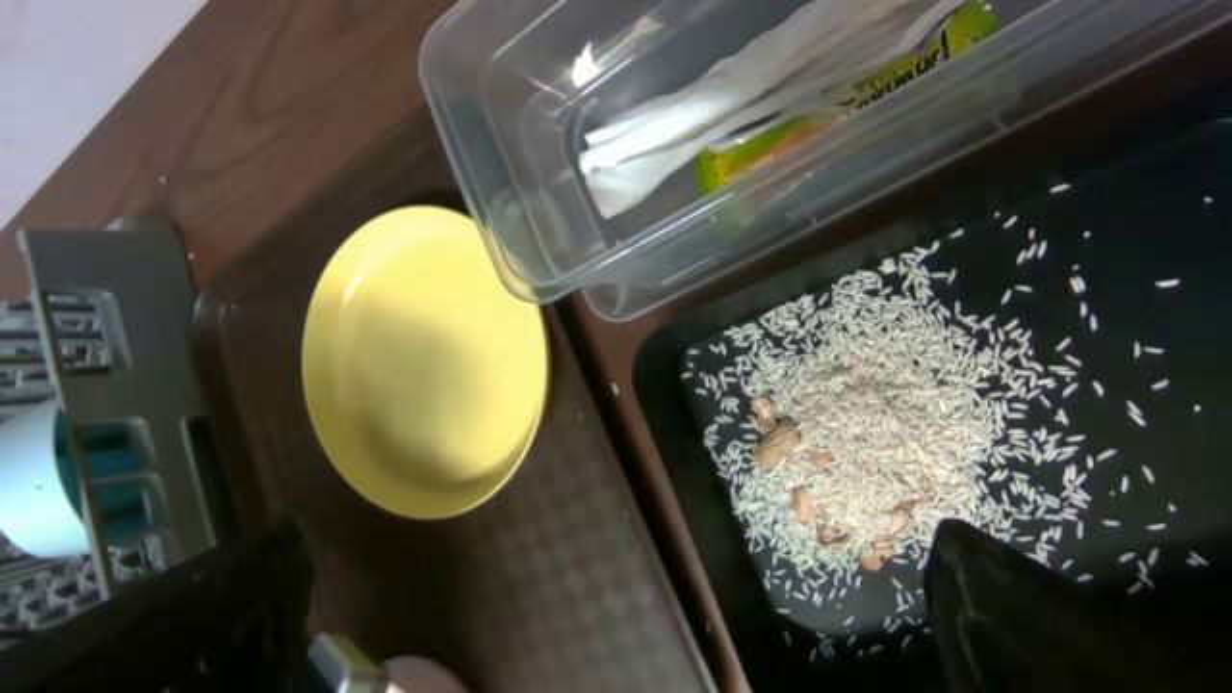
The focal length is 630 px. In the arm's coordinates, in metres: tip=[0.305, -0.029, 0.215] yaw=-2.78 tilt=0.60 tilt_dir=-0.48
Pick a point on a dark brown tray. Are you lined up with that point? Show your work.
Dark brown tray: at (514, 590)
Where the gripper would land if lowered straight down: (805, 420)
Error right in the image ≈ -0.163 m
Error up in the image ≈ -0.108 m
Image right, in the arm's axes = (cos(yaw), sin(yaw)) = (cos(-2.78), sin(-2.78)) = (-0.935, -0.354)
Image up, in the arm's axes = (-sin(yaw), cos(yaw)) = (0.354, -0.935)
Move = error right · image right + error up · image up = -0.163 · (-0.935, -0.354) + (-0.108) · (0.354, -0.935) = (0.114, 0.159) m
Goal = tip + move = (0.305, -0.029) + (0.114, 0.159) = (0.419, 0.130) m
Length of the move = √(0.114² + 0.159²) = 0.196 m
Lined up (within 0.02 m)? 0.196 ≥ 0.02, so no
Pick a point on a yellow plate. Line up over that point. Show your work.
Yellow plate: at (426, 345)
Where the gripper would land if lowered straight down: (805, 420)
Error right in the image ≈ -0.226 m
Error up in the image ≈ 0.034 m
Image right, in the arm's axes = (cos(yaw), sin(yaw)) = (cos(-2.78), sin(-2.78)) = (-0.935, -0.354)
Image up, in the arm's axes = (-sin(yaw), cos(yaw)) = (0.354, -0.935)
Move = error right · image right + error up · image up = -0.226 · (-0.935, -0.354) + 0.034 · (0.354, -0.935) = (0.223, 0.048) m
Goal = tip + move = (0.305, -0.029) + (0.223, 0.048) = (0.528, 0.019) m
Length of the move = √(0.223² + 0.048²) = 0.228 m
Lined up before moving (within 0.02 m)? 0.228 ≥ 0.02, so no
